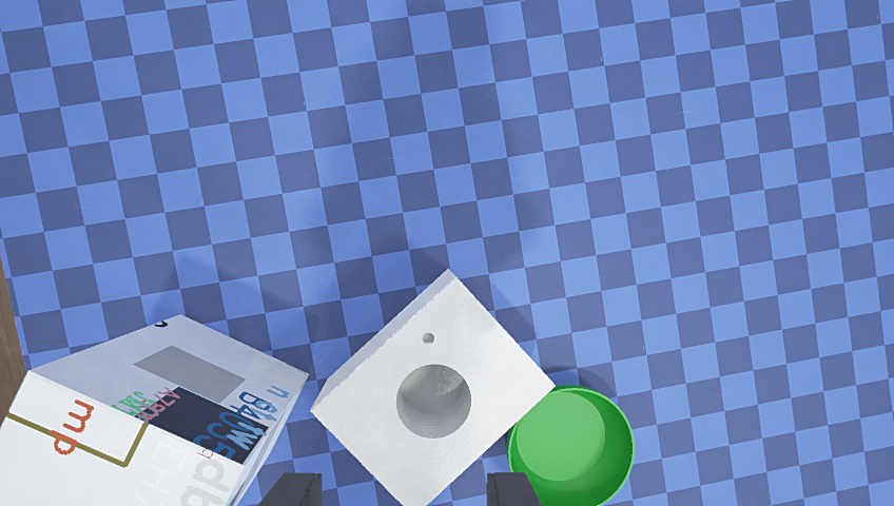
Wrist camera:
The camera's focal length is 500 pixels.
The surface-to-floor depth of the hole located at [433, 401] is 0.03 metres.
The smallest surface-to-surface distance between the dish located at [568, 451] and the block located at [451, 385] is 0.01 metres.
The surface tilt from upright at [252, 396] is 0°.
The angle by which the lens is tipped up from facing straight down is 5°.
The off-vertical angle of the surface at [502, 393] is 90°.
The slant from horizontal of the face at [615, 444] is 58°.
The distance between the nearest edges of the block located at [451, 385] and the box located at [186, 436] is 0.01 metres.
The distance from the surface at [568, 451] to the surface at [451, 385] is 0.08 metres.
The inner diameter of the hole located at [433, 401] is 0.03 metres.
